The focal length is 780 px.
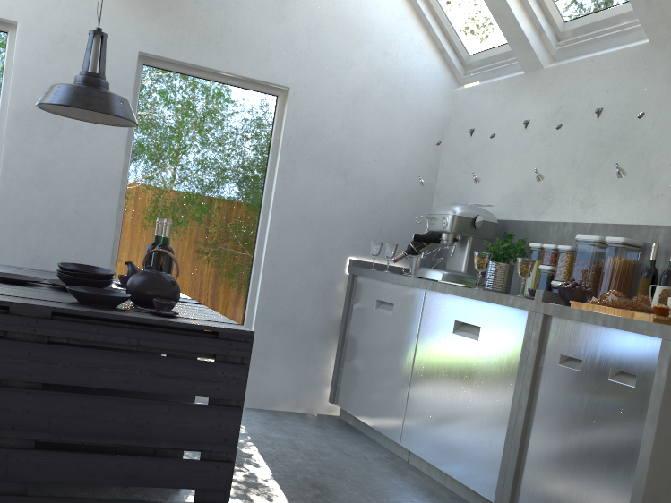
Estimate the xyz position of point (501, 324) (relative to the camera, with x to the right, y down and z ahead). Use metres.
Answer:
(0.78, 0.35, 3.75)

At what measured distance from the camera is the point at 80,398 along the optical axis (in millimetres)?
2492

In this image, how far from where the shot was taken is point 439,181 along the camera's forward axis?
559 centimetres

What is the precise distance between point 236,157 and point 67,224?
1.16m

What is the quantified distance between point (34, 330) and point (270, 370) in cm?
288

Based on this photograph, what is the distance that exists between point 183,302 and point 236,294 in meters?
1.79

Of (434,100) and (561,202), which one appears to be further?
(434,100)

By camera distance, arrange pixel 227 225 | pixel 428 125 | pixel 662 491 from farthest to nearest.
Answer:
pixel 428 125
pixel 227 225
pixel 662 491

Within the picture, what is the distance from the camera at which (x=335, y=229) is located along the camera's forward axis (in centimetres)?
534

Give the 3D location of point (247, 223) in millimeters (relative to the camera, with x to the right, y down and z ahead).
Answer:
(-579, -184, 5176)

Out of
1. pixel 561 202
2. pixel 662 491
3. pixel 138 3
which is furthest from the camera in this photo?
pixel 138 3

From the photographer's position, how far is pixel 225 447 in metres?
2.69

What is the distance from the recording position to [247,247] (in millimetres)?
5182

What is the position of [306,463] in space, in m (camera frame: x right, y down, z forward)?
(-0.16, 1.11, 4.05)

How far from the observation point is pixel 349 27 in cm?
530

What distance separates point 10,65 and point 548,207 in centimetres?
317

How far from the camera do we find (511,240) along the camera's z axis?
4513 mm

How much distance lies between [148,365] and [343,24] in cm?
335

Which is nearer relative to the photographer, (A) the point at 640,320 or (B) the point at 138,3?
(A) the point at 640,320

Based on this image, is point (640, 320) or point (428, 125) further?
point (428, 125)

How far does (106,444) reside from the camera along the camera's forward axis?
256 centimetres

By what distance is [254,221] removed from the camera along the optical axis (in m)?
5.19

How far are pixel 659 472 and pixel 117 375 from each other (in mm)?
1925
